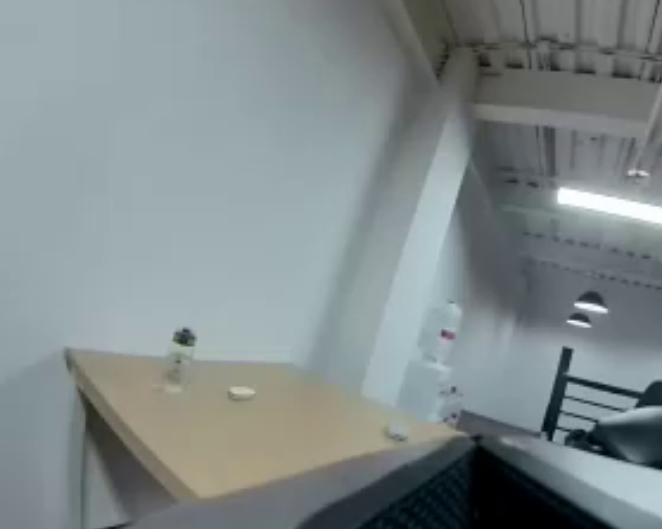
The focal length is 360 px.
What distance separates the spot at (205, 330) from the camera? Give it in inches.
52.6 inches
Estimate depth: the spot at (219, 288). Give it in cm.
135.1 centimetres
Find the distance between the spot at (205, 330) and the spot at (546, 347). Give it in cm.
433.4 centimetres
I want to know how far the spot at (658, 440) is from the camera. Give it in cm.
13.9 centimetres
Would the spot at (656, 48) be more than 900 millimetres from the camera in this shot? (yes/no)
yes
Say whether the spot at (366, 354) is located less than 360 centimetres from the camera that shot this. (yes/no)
yes
